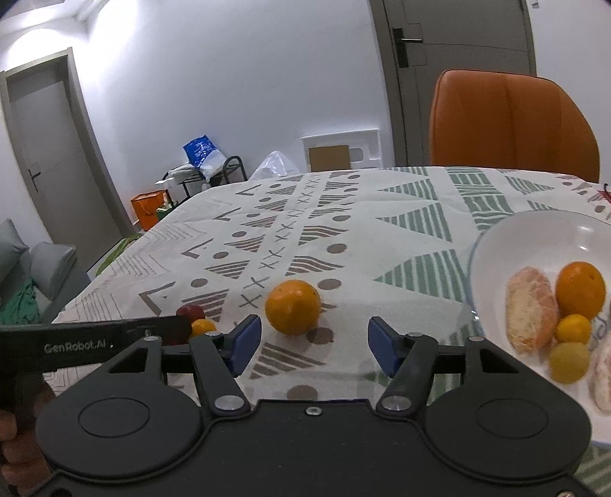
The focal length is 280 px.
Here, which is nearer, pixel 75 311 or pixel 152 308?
pixel 152 308

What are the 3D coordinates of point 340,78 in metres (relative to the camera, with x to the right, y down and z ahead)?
(0.145, -0.943, 1.332)

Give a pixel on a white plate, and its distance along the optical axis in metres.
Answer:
[497,245], 0.174 metres

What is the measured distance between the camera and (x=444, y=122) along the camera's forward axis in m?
0.488

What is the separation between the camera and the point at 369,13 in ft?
3.491

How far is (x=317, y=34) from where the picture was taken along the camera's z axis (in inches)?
47.44

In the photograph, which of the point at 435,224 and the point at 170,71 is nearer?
the point at 435,224

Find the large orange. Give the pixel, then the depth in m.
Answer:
[293, 307], 0.178 m

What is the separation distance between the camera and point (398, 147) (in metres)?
1.473

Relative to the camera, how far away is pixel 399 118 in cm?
137.5

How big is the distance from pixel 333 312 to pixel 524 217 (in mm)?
173

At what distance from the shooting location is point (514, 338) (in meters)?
0.133

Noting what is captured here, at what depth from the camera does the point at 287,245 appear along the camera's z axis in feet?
0.919

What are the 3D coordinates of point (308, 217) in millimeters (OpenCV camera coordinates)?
(-6, -39, 314)

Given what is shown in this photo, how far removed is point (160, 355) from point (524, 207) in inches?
13.51

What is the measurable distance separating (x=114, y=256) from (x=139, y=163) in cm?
84.2

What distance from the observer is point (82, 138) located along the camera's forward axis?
175.5cm

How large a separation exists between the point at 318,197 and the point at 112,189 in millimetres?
2584

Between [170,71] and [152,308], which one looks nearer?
[152,308]
